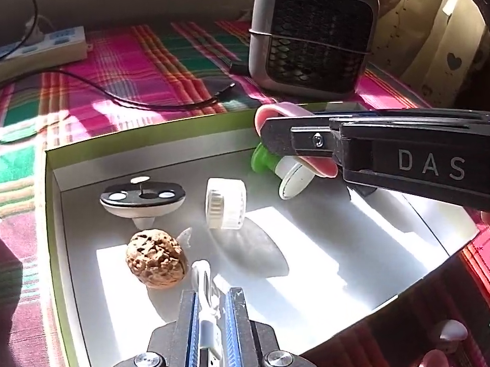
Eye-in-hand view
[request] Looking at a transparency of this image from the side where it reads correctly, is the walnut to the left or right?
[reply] left
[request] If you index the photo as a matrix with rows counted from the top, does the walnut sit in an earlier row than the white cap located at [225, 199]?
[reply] no
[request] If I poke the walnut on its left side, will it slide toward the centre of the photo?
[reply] yes
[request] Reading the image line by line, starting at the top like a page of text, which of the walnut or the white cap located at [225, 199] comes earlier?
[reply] the white cap
